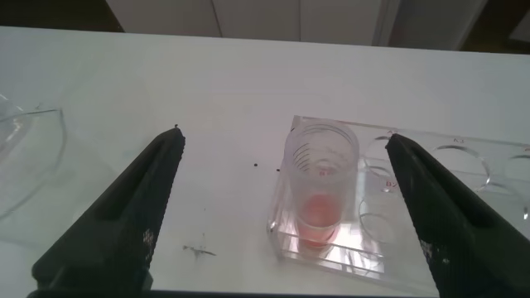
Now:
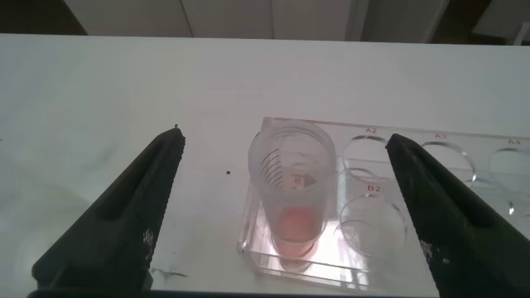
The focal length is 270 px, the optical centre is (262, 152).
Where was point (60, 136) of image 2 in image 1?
[106, 124]
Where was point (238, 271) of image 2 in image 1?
[262, 254]
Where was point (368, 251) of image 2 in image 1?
[383, 243]
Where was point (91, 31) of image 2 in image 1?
[128, 28]
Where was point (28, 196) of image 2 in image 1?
[78, 175]
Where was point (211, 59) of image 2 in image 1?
[244, 59]
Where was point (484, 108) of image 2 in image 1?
[509, 118]
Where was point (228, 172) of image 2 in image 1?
[255, 165]
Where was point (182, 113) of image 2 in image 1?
[215, 109]
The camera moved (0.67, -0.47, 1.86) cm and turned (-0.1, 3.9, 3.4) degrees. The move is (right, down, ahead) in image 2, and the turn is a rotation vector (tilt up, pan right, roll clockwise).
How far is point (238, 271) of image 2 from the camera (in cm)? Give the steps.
In image 1: (262, 254)
Lens distortion: small
With the camera's turn undone = (262, 254) rotated by (0.1, -3.9, -3.4) degrees = (250, 254)
Parallax in y = 254 - 271 = -17 px
Pixels from centre = 254 - 152 = 102 px
Depth = (focal length * move down - pixels from centre * move ahead) / parallax = (270 * (-0.47) - 102 * 1.86) / (-17) = (-126.9 - 189.72) / (-17) = -316.62 / (-17) = 18.6 cm
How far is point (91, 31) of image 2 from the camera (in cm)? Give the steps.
In image 1: (128, 28)
Lens distortion: small
With the camera's turn undone = (128, 28) rotated by (0.1, -3.9, -3.4) degrees = (97, 32)
Parallax in x = 97 - 91 = 6 px, too small to triangulate
Depth by eye ≈ 107.7 cm
